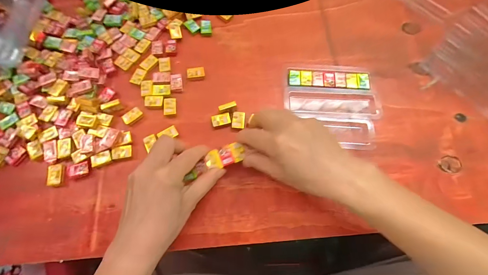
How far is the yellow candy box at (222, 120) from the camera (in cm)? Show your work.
Edges: (211, 122), (230, 117)
True span ~ 2.8 cm
Span in the image = sqrt((230 - 211)**2 + (122 - 117)**2) = 20 px
Focal length ~ 230 px
Distance = focal length * true span / span in the image = 230 * 2.8 / 20 = 32.2 cm
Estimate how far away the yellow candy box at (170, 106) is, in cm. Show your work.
Edges: (169, 97), (169, 115)
True span ~ 2.6 cm
Span in the image = 115 - 97 = 18 px
Distance = focal length * true span / span in the image = 230 * 2.6 / 18 = 33.2 cm
